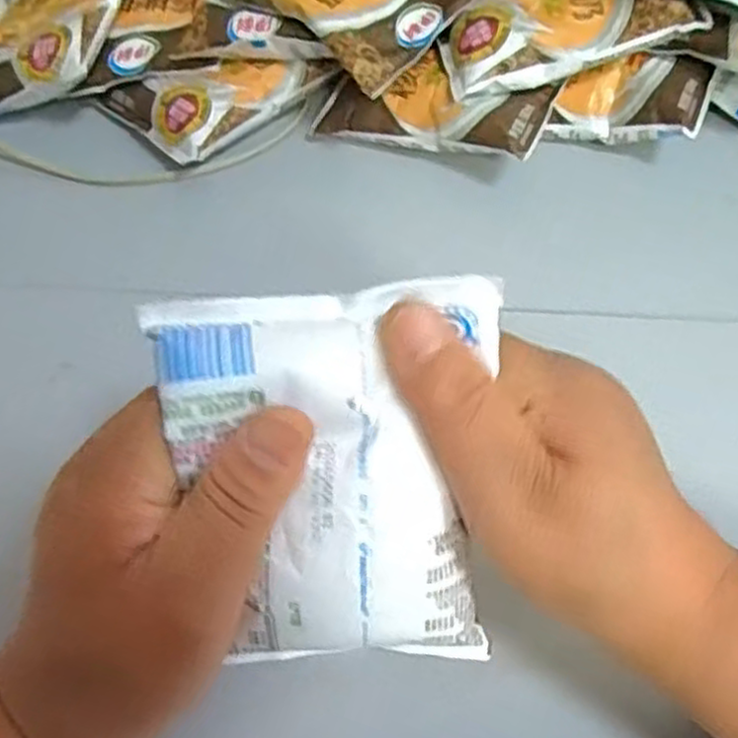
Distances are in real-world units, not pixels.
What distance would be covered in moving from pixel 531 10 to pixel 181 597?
345 mm

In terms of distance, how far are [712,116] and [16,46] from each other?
1.280 feet

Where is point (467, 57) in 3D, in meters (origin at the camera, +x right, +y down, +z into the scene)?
(0.052, -0.154, 0.398)

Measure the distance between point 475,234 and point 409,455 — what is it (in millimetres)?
242

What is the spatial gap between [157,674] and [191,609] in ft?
0.079

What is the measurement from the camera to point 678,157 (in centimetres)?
41.0

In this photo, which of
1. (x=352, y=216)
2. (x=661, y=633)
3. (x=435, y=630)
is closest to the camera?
(x=661, y=633)

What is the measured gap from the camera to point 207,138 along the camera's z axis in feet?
1.398

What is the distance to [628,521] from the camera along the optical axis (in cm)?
18.8

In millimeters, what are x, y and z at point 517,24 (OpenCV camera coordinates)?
(76, -169, 394)

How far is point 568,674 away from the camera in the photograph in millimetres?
245

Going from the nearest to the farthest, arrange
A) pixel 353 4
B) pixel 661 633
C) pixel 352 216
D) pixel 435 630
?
pixel 661 633, pixel 435 630, pixel 353 4, pixel 352 216

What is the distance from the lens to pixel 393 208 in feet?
1.455

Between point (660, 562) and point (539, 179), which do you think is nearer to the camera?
point (660, 562)

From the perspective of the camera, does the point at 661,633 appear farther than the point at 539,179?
No

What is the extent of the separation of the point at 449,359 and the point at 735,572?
0.103 metres

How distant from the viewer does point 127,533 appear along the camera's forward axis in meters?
0.195

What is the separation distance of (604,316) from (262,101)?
224 millimetres

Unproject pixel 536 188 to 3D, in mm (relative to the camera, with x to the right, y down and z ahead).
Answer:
(93, -96, 416)

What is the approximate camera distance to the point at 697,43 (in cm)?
39.1

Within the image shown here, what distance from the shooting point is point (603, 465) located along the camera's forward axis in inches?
7.53

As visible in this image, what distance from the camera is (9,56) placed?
459 millimetres

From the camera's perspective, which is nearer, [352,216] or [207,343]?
[207,343]
